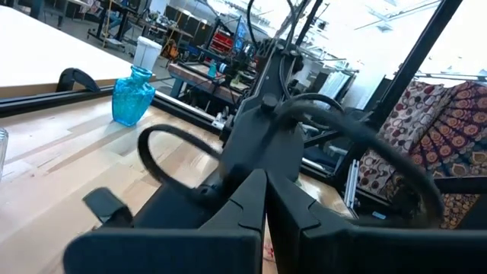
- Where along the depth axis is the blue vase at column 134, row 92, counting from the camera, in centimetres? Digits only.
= 52
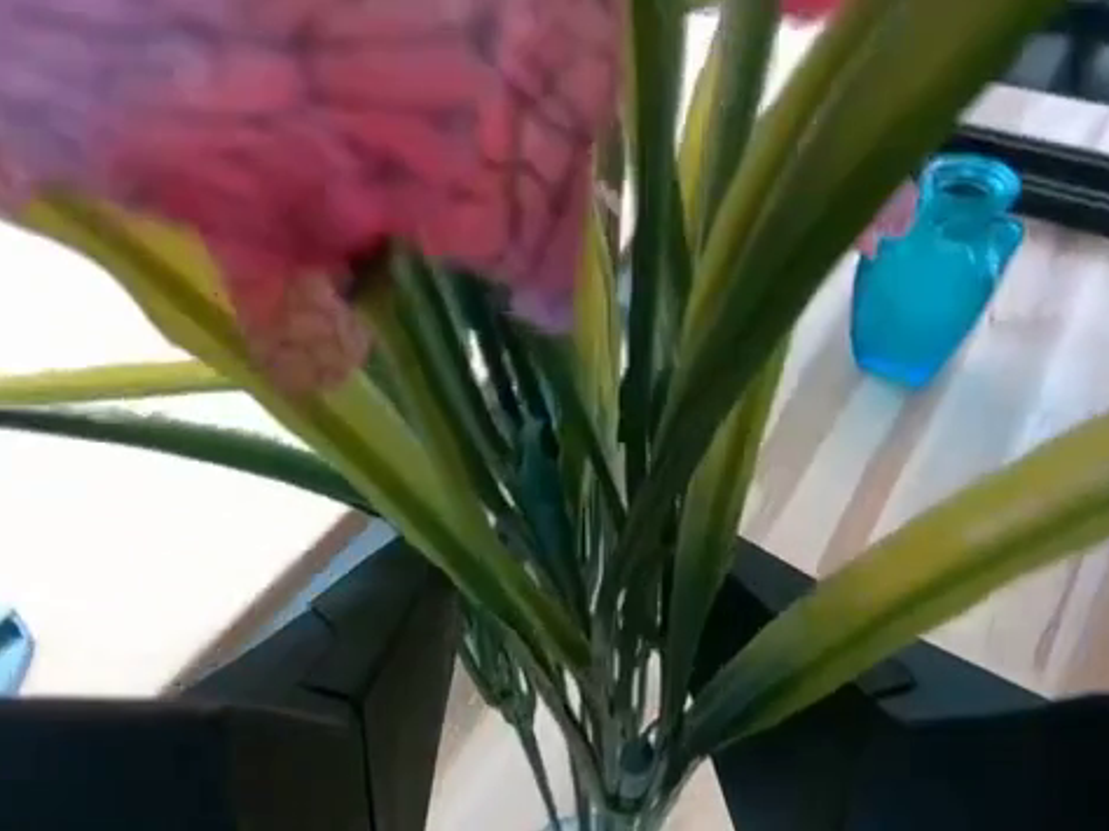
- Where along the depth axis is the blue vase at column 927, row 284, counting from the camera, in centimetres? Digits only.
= 40
